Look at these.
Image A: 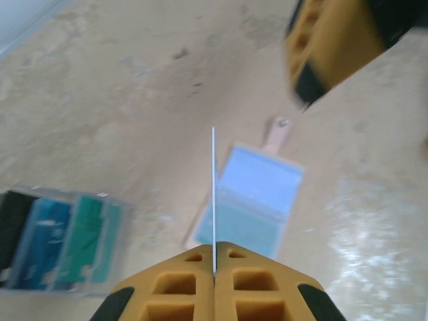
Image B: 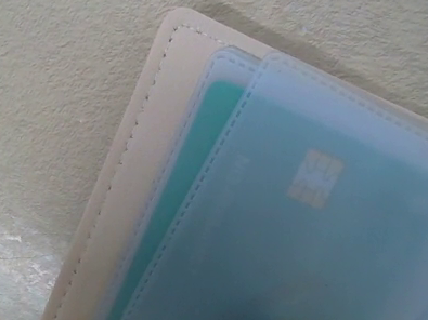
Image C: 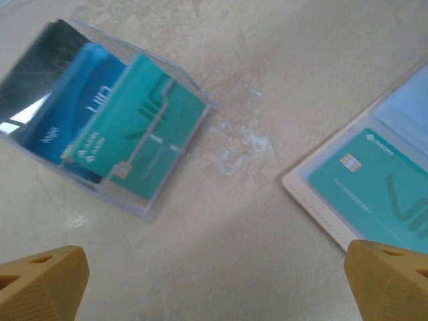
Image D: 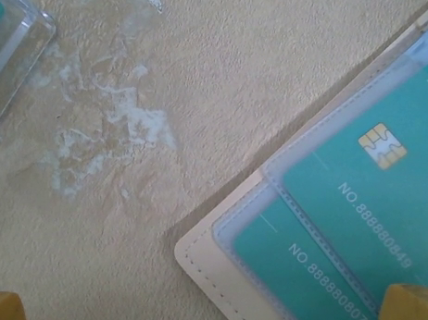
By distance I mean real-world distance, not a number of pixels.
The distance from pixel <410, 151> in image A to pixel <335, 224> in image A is 16 centimeters.
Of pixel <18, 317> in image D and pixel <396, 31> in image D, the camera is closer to pixel <18, 317> in image D.
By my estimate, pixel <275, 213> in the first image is 32 centimeters from the camera.
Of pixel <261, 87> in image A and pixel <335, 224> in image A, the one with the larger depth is pixel <261, 87> in image A.
